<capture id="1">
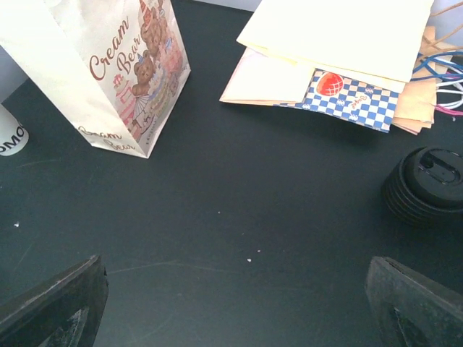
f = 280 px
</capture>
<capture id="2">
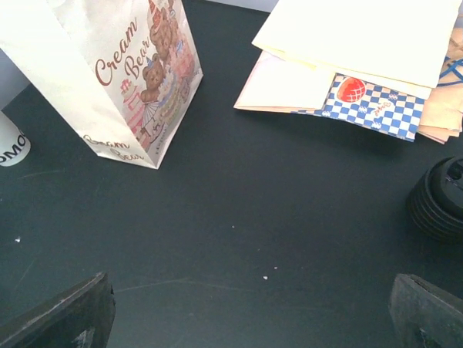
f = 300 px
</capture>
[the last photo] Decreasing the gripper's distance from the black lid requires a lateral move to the right.
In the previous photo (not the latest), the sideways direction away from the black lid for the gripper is left.
